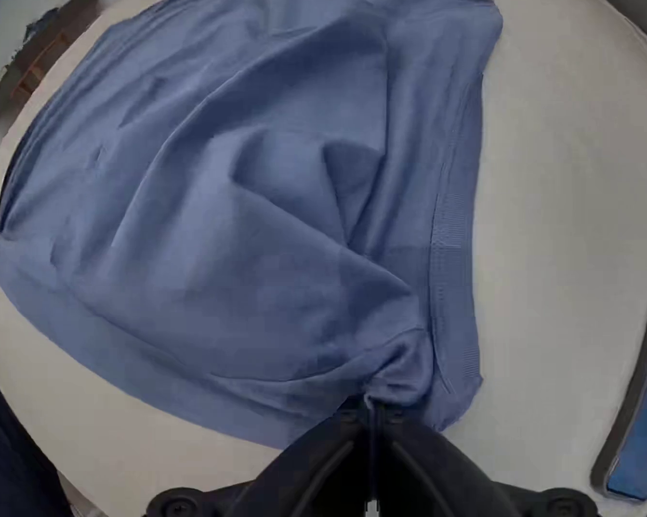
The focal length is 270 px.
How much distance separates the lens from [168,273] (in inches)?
4.51

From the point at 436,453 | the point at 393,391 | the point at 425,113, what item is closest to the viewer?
the point at 436,453

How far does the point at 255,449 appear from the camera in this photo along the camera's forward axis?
0.11m

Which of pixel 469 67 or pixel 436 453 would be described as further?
pixel 469 67

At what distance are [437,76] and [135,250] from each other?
0.590 feet

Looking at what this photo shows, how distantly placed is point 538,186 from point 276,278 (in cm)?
12.9

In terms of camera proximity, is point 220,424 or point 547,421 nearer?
point 547,421

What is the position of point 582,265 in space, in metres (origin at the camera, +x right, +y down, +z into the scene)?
(0.119, 0.000, 0.088)

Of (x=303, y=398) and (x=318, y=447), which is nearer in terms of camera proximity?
(x=318, y=447)

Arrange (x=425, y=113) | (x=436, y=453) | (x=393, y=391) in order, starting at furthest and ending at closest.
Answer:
(x=425, y=113) > (x=393, y=391) > (x=436, y=453)

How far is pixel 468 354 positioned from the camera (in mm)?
92

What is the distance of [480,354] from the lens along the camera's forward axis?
9.2cm

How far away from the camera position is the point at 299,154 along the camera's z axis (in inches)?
4.51

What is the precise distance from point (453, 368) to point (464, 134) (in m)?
0.11

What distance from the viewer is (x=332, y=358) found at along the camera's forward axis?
10.4 centimetres

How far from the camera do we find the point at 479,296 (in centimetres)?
9.8

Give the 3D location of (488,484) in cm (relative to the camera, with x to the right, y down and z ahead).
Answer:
(3.8, 5.6, 4.3)

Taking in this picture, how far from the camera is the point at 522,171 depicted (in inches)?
4.16

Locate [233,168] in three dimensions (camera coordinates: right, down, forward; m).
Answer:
(-0.040, -0.039, 0.114)

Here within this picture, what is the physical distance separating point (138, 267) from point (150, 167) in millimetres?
52

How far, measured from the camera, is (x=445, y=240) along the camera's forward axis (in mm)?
103

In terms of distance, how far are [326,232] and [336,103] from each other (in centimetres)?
6.8

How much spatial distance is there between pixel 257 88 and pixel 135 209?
86 millimetres
